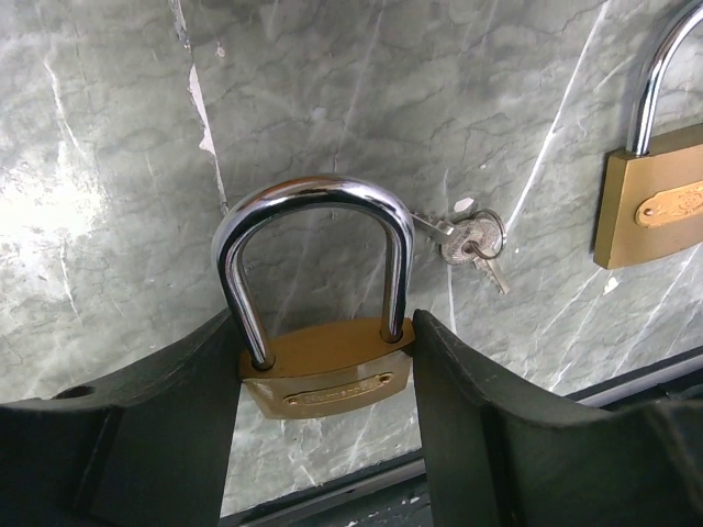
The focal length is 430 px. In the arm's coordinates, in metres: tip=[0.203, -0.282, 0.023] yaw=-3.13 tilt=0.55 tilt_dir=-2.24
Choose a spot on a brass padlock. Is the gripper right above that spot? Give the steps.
Brass padlock: pixel (330, 373)
Spot straight below the gripper: (333, 317)
Gap right in the picture ~ -0.010 m
Gap up in the picture ~ 0.002 m
Picture right, in the arm's axes = (cos(yaw), sin(yaw)) = (cos(-3.13), sin(-3.13)) = (-1.000, -0.012)
Picture up, in the arm's axes = (-sin(yaw), cos(yaw)) = (0.012, -1.000)
Move = gap right * picture right + gap up * picture up = -0.010 * (-1.000, -0.012) + 0.002 * (0.012, -1.000) = (0.010, -0.002) m
Target = tip + move = (0.203, -0.282) + (0.010, -0.002) = (0.213, -0.284) m
Length of the move = sqrt(0.010**2 + (-0.002)**2) = 0.010 m
Lined up (within 0.02 m)? 0.010 < 0.02, so yes
